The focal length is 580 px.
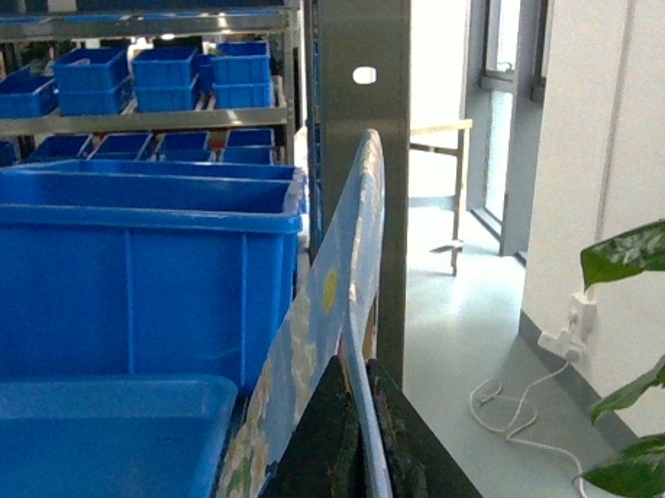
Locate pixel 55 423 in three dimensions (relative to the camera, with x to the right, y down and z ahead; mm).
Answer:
(-231, 146, 470)

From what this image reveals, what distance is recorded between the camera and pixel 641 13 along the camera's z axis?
137.8 centimetres

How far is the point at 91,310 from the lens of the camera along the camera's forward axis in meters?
0.492

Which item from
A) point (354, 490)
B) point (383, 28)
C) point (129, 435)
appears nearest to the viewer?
point (354, 490)

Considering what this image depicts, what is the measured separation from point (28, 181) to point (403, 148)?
680 mm

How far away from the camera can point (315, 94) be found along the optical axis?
35.2cm

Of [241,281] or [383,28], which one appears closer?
[383,28]

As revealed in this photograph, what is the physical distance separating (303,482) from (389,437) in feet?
0.046

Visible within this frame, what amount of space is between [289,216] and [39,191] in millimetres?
514

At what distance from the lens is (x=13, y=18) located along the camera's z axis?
37.49 inches

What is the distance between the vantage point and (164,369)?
0.508 metres

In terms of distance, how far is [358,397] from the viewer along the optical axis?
0.279 feet

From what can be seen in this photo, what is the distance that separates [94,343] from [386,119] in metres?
0.336

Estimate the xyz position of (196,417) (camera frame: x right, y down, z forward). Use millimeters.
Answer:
(-115, 142, 483)

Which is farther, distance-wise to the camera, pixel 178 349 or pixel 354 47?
pixel 178 349

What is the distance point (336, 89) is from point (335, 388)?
25.2 cm

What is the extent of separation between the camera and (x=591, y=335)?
1.722 meters

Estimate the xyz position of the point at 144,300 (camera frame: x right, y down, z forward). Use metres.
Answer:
(-0.163, 0.044, 0.493)

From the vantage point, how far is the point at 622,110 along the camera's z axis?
1.480 meters

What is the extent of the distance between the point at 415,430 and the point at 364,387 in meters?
0.011

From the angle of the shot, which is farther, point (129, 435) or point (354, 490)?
point (129, 435)

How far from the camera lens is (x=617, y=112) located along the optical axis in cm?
149.4

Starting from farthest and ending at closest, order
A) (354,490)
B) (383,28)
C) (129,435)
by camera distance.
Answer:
(129,435) > (383,28) > (354,490)
